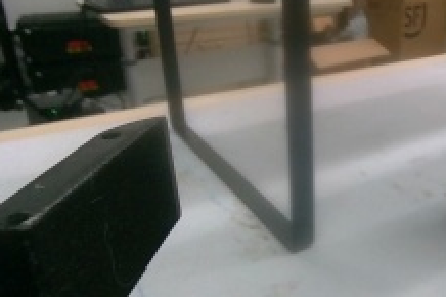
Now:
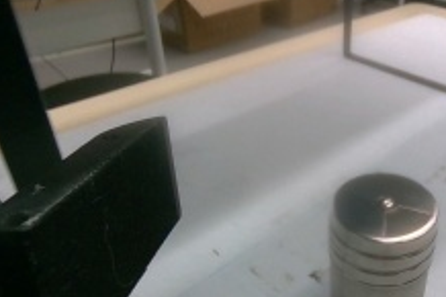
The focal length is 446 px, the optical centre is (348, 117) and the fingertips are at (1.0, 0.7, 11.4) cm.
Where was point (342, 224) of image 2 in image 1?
out of view
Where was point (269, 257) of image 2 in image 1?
[409, 180]
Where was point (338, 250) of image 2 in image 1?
out of view
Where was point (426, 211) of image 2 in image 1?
out of view
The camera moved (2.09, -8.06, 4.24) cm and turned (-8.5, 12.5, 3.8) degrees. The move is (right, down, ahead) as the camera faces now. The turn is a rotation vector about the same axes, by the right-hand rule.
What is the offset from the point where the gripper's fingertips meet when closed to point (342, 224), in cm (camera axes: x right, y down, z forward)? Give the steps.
Same point in image 1: out of view, so can't triangulate
Depth by eye ≈ 15.9 cm
Right of the camera = (x − centre x) × depth / focal length = (342 − 348) × 15.9 / 446 = -0.2 cm
Down from the camera = (y − centre y) × depth / focal length = (224 − 117) × 15.9 / 446 = 3.8 cm
Offset = (right, down, depth) − fingertips = (-0.2, 3.8, 15.9) − (1.0, 0.7, 11.4) = (-1.2, 3.1, 4.5) cm
Between the fingers? no
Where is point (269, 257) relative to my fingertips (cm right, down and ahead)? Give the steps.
Same point in image 1: (409, 180)
Lens distortion: small
With the camera's turn undone = (409, 180) rotated by (8.5, -12.5, -3.8) degrees = (313, 112)
Disparity in y = 112 − 257 = -145 px
Pixels from centre = 112 − 117 = -5 px
Depth = (focal length × move down − pixels from centre × move ahead) / disparity = (446 × (-8.06) − (-5) × 4.24) / (-145) = (-3594.76 − (-21.2)) / (-145) = -3573.56 / (-145) = 24.6 cm
Right of the camera = (x − centre x) × depth / focal length = (269 − 348) × 24.6 / 446 = -4.4 cm
Down from the camera = (y − centre y) × depth / focal length = (257 − 117) × 24.6 / 446 = 7.7 cm
Offset = (right, down, depth) − fingertips = (-4.4, 7.7, 24.6) − (1.0, 0.7, 11.4) = (-5.4, 7.0, 13.2) cm
Between the fingers? no
